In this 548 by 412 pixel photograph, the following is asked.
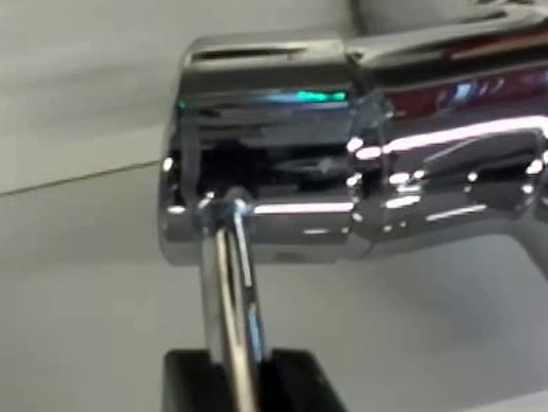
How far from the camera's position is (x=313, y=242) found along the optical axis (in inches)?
8.54

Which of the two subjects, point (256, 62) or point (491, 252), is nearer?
point (256, 62)

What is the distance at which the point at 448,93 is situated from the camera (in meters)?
0.21

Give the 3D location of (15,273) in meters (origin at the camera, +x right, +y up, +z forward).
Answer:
(-0.067, -0.017, 0.256)

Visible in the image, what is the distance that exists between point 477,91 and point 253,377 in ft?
0.26

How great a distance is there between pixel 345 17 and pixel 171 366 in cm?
14.7

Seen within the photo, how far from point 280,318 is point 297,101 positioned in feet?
0.22

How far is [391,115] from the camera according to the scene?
0.21 metres

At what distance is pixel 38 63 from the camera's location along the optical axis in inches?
9.86

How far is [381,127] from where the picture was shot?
211 millimetres

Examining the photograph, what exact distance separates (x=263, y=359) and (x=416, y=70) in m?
0.07

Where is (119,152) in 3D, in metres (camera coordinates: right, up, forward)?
(-0.043, 0.015, 0.281)

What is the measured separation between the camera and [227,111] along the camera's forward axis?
0.21m

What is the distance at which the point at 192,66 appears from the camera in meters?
0.21

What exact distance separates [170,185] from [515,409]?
0.330 feet

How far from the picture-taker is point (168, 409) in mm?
153

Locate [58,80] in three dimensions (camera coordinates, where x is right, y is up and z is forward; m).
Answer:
(-0.055, 0.033, 0.256)

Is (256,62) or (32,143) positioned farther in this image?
(32,143)

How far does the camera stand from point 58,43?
249 millimetres

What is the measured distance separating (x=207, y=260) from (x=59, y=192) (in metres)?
0.09
